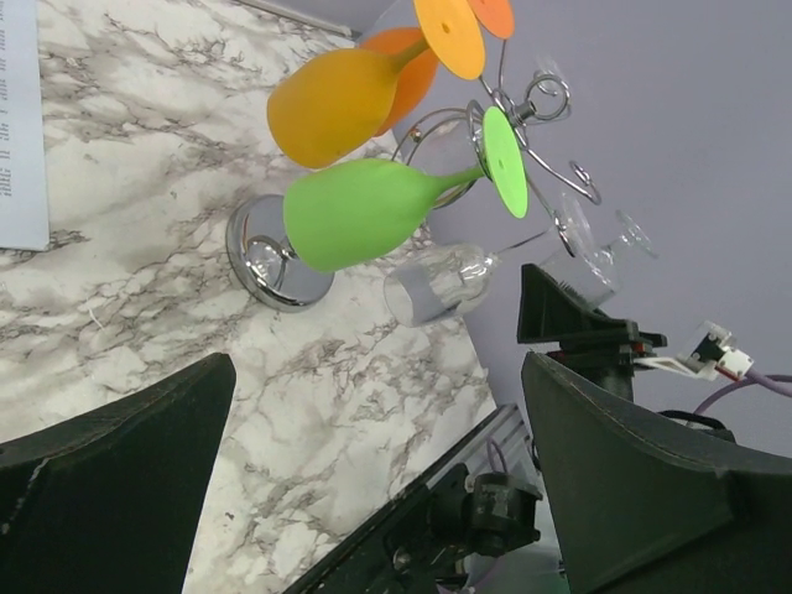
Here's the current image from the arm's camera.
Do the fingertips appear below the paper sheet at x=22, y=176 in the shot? yes
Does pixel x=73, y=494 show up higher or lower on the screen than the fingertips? lower
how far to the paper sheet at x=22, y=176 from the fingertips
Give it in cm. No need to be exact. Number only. 42
